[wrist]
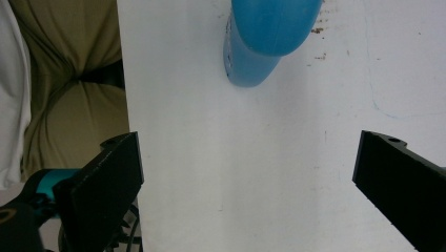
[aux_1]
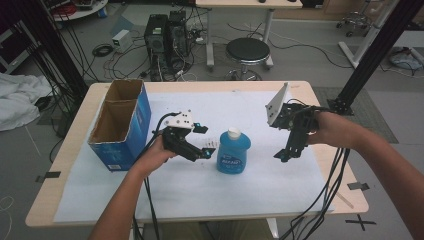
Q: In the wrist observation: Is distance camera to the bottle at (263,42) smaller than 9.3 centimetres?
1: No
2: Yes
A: 1: No
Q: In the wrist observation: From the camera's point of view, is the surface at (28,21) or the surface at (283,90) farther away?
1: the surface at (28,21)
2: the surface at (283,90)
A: 1: the surface at (28,21)
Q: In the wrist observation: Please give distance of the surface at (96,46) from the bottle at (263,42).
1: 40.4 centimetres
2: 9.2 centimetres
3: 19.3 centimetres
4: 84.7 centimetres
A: 1: 40.4 centimetres
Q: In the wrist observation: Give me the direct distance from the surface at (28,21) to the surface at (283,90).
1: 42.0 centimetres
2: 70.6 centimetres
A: 1: 42.0 centimetres
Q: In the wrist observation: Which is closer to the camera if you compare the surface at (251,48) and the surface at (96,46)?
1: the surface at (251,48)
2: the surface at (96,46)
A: 1: the surface at (251,48)
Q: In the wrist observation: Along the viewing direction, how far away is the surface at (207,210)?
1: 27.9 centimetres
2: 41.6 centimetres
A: 1: 27.9 centimetres
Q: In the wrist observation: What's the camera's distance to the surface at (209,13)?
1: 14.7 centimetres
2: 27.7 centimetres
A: 2: 27.7 centimetres
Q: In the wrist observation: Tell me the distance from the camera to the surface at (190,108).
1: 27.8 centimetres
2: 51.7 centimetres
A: 1: 27.8 centimetres
